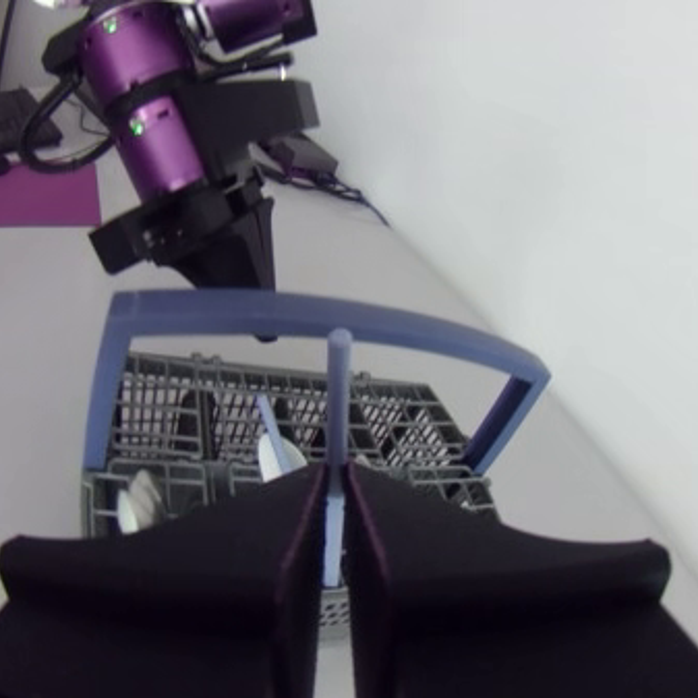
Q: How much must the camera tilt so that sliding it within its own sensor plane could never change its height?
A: ~56 deg
